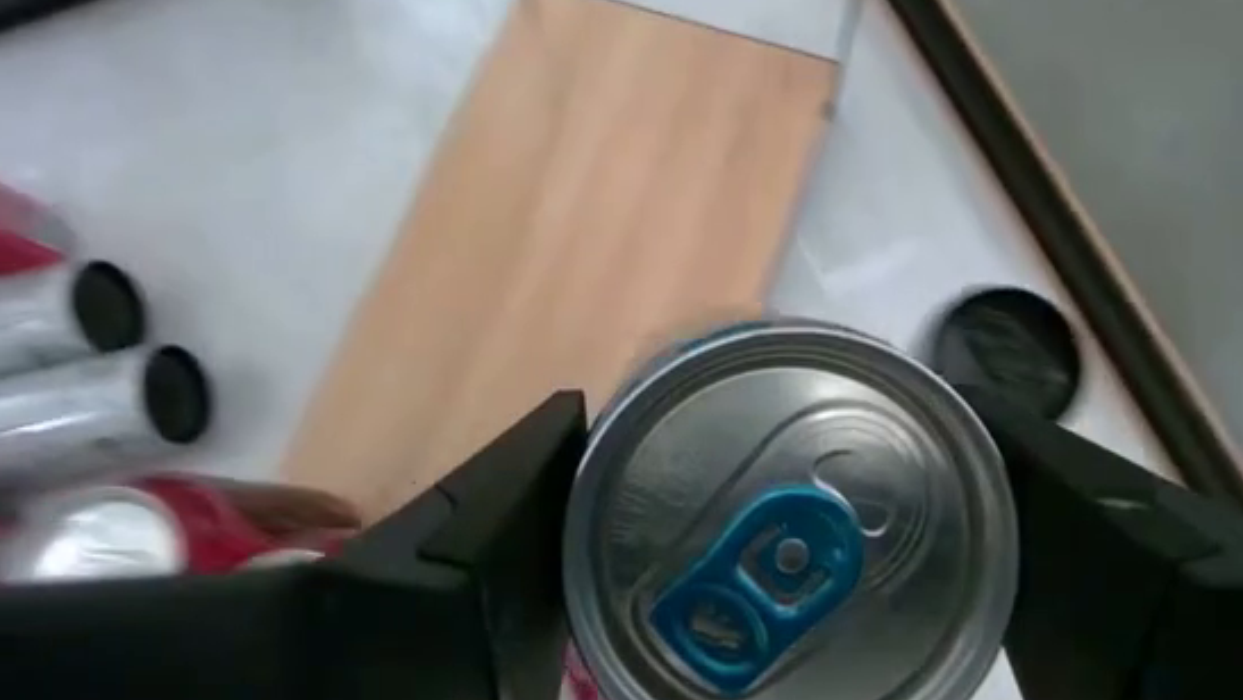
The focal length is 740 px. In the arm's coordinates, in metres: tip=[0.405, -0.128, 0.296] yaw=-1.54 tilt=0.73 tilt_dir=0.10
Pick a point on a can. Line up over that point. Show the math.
Can: pixel (794, 542)
Spot straight below the gripper: (777, 437)
Gap right in the picture ≈ 0.001 m
Gap up in the picture ≈ -0.016 m
Picture right, in the arm's axes = (cos(yaw), sin(yaw)) = (cos(-1.54), sin(-1.54)) = (0.031, -1.000)
Picture up, in the arm's axes = (-sin(yaw), cos(yaw)) = (1.000, 0.031)
Move = gap right · picture right + gap up · picture up = 0.001 · (0.031, -1.000) + (-0.016) · (1.000, 0.031) = (-0.016, -0.001) m
New position = tip + move = (0.405, -0.128) + (-0.016, -0.001) = (0.389, -0.129) m
Distance to move = √((-0.016)² + (-0.001)²) = 0.016 m
Already lined up (within 0.02 m)? 0.016 < 0.02, so yes
